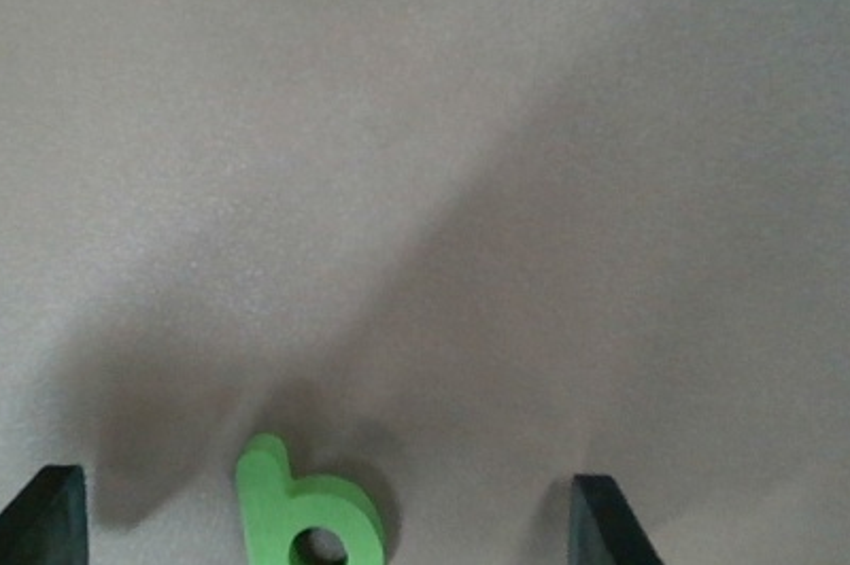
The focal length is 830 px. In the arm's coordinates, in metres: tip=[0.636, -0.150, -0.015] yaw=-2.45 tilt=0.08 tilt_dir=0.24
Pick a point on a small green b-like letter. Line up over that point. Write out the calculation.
Small green b-like letter: pixel (281, 506)
Where the gripper would land: (329, 513)
Error right in the picture ≈ -0.005 m
Error up in the picture ≈ 0.009 m
Picture right, in the arm's axes = (cos(yaw), sin(yaw)) = (cos(-2.45), sin(-2.45)) = (-0.770, -0.638)
Picture up, in the arm's axes = (-sin(yaw), cos(yaw)) = (0.638, -0.770)
Move = error right × picture right + error up × picture up = -0.005 × (-0.770, -0.638) + 0.009 × (0.638, -0.770) = (0.010, -0.004) m
Goal = tip + move = (0.636, -0.150) + (0.010, -0.004) = (0.646, -0.154) m
Distance to move = √(0.010² + (-0.004)²) = 0.011 m
Lined up to begin with (within 0.02 m)? 0.011 < 0.02, so yes
